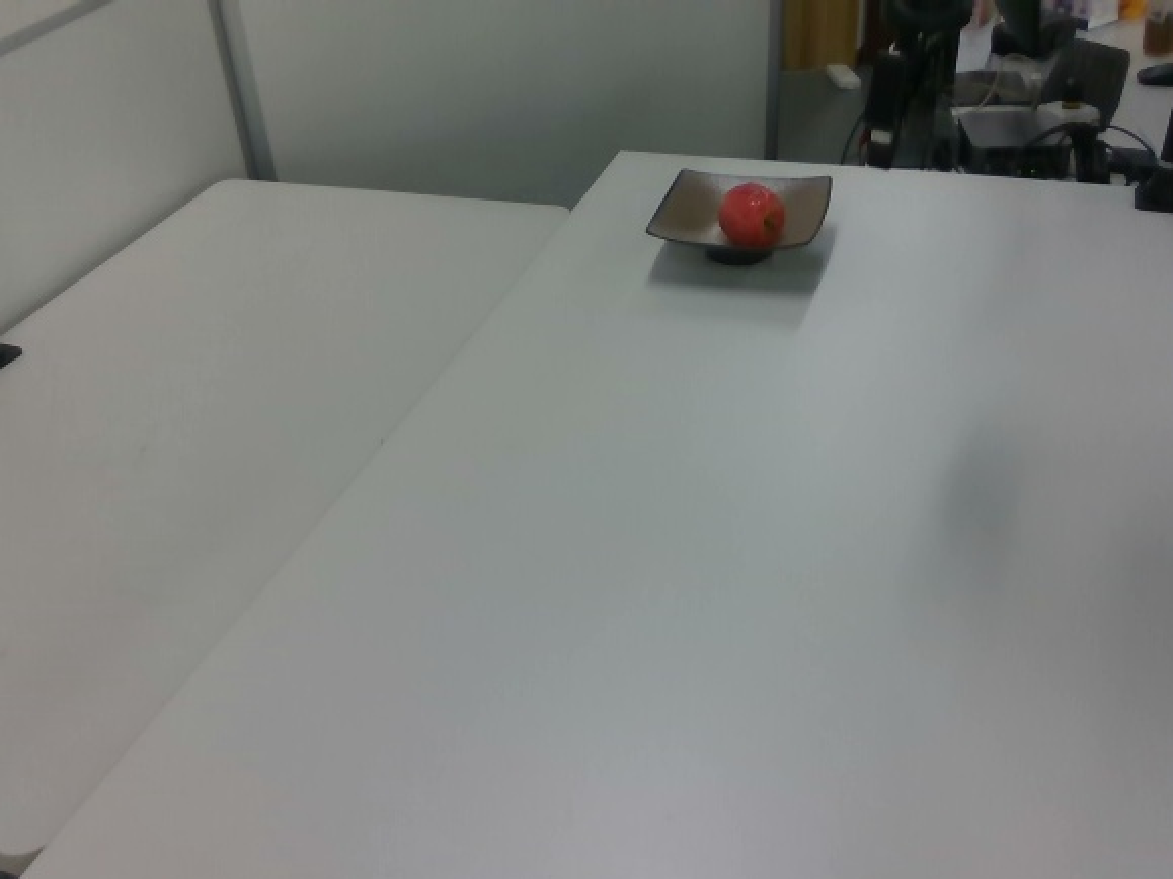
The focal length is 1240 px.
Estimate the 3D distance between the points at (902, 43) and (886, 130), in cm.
7.0
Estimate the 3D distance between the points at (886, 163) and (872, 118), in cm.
5.1
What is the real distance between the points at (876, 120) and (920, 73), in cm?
5.7
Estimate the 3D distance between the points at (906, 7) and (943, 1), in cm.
2.9
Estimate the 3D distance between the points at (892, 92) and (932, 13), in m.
0.068
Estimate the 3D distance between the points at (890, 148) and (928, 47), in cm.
8.7
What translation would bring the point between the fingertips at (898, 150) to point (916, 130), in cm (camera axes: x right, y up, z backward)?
2.4, 2.6, -2.7
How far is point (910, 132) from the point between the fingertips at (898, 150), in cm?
4.4
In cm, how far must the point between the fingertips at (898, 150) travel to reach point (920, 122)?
4.6
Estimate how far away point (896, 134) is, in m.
1.055
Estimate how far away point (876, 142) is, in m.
1.061
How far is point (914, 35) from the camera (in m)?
1.017
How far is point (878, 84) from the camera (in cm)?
102.0
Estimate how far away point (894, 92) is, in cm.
101.5
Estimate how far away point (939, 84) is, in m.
1.096
